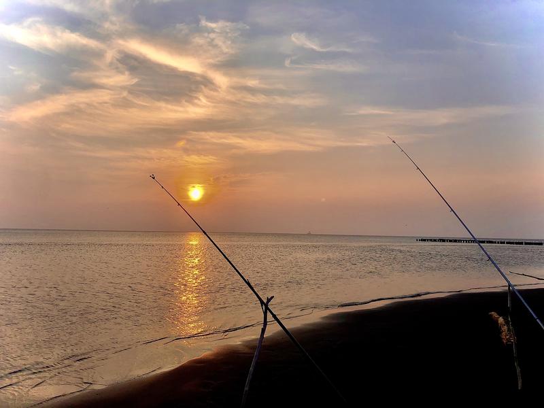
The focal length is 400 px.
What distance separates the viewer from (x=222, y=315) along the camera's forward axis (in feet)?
60.7

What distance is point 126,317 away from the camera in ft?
59.3

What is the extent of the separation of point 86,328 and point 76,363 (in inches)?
182

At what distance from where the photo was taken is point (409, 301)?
67.6 feet

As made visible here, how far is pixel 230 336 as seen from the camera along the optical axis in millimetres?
14344

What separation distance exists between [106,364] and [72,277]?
23916mm

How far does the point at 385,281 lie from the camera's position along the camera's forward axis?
30188 millimetres

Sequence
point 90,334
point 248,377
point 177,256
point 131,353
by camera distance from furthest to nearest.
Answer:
point 177,256 → point 90,334 → point 131,353 → point 248,377

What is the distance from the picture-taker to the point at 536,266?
150 feet

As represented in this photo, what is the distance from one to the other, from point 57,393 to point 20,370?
109 inches

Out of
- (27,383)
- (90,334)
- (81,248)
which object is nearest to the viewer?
(27,383)

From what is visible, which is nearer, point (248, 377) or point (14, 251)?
point (248, 377)

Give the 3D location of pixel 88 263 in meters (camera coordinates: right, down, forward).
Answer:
(-21.12, 6.83, 46.06)

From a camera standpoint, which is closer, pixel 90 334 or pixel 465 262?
pixel 90 334

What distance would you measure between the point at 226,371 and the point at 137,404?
93.9 inches

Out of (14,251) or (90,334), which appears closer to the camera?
(90,334)

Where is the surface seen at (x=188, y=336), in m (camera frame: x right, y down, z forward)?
(-3.09, 4.91, 14.90)

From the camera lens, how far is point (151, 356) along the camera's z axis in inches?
485

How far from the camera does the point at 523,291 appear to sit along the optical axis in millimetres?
23812

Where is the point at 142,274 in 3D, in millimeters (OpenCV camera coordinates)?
(-11633, 6320, 36031)

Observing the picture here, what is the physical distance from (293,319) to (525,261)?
1983 inches

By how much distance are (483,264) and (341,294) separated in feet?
107

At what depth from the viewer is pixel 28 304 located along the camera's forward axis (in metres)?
21.4
